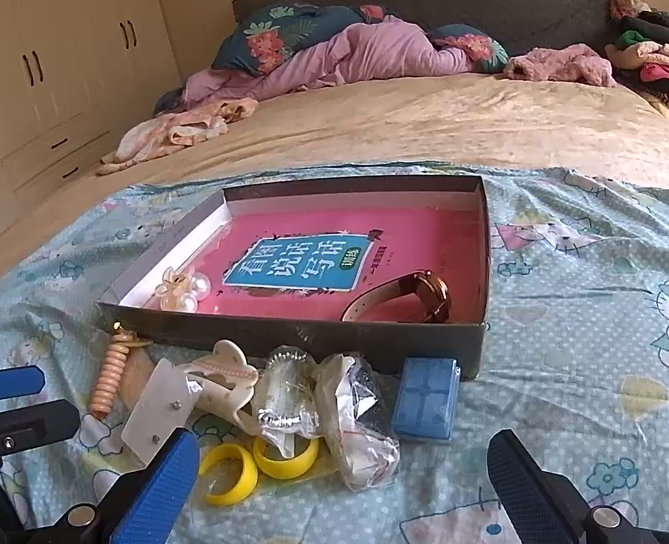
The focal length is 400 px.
> depth of the pearl hair clip located at (183,286)
Give it in inches.
12.0 inches.
> Given 40 inches, is the beige bedspread located at (443,119) nearer the camera than that? Answer yes or no.
Yes.
> Depth to the rose-gold wristwatch located at (436,296), please. Give it in inches.
9.5 inches.
